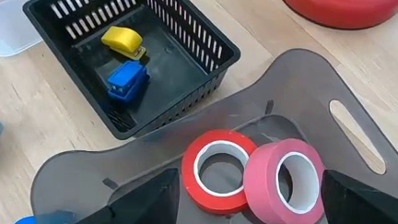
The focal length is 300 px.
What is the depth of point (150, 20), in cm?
30.6
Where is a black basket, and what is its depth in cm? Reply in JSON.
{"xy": [194, 35], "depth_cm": 26.4}
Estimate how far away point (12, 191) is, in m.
0.243
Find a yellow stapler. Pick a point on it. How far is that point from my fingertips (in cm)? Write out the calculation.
Where the fingertips would meet: pixel (254, 182), depth ≈ 10.9 cm
Yellow stapler: pixel (124, 42), depth ≈ 27.1 cm
Forward = object depth - fingertip depth = 27.1 - 10.9 = 16.2 cm
Right of the fingertips ≈ -10.2 cm
Down from the fingertips ≈ -10.0 cm
Total distance = √(forward² + right² + down²) = √(16.2² + (-10.2)² + (-10.0)²) = 21.6 cm
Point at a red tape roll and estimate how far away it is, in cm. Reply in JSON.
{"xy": [219, 171], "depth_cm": 24.8}
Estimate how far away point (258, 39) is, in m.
0.303
